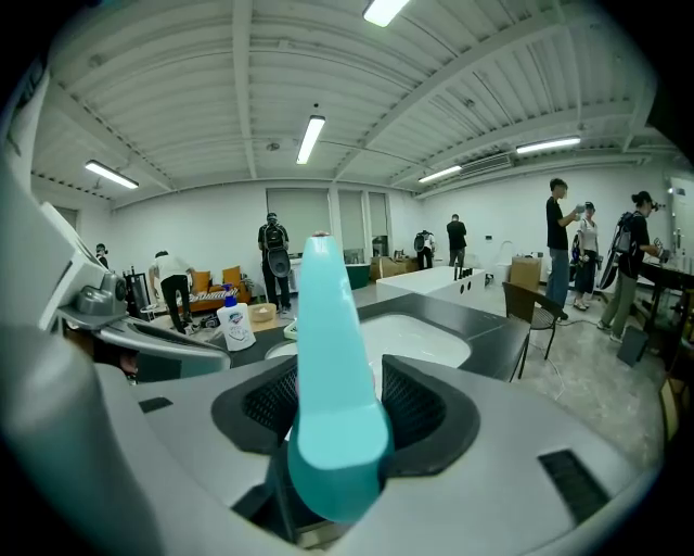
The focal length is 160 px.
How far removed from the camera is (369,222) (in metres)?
4.420

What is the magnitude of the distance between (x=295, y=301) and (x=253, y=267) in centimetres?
127.5

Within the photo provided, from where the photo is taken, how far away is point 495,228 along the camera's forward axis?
9.950 ft

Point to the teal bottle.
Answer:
(328, 381)

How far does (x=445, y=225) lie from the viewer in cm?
421.2

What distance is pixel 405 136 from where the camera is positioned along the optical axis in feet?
7.448

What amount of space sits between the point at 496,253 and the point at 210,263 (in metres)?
6.521

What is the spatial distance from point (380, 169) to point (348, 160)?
42.22 inches

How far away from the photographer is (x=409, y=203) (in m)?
4.675

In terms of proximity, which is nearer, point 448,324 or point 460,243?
point 448,324

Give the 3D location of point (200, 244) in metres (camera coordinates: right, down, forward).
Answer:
(-3.114, -0.662, 2.785)

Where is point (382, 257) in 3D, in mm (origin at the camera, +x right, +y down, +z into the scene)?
(879, -435, 3891)

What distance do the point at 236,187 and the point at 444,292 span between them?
4.239 m

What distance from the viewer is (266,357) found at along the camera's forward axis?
0.333 m

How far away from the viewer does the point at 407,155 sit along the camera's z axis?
2938 mm

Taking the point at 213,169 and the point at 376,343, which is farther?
the point at 213,169

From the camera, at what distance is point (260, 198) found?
3.215m

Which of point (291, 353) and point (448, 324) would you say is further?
point (448, 324)
